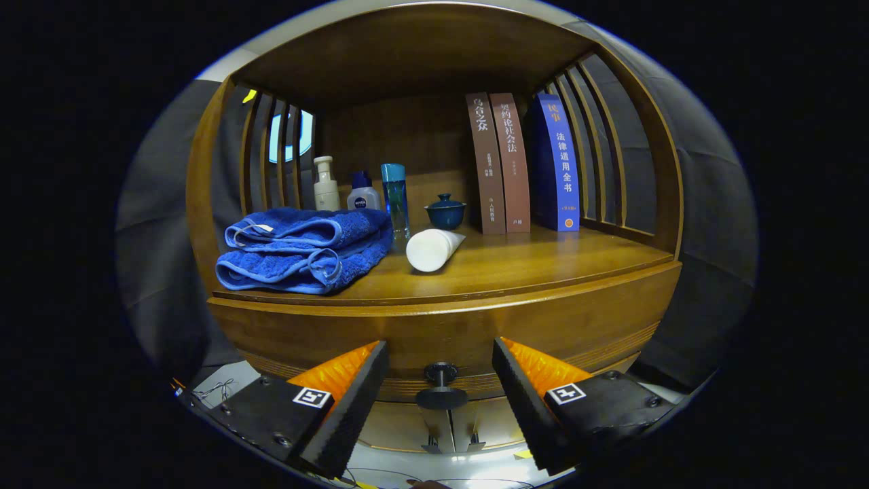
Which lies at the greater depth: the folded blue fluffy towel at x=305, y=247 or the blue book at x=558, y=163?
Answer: The blue book.
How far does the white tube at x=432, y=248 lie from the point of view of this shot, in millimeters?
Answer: 178 mm.
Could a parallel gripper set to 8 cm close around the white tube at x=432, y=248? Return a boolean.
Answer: True
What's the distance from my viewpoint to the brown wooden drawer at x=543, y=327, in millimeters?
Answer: 131 mm.
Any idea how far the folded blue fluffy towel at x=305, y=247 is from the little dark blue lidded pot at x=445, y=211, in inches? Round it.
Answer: 9 in.
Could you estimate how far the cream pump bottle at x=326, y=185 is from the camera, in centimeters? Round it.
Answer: 33 cm.
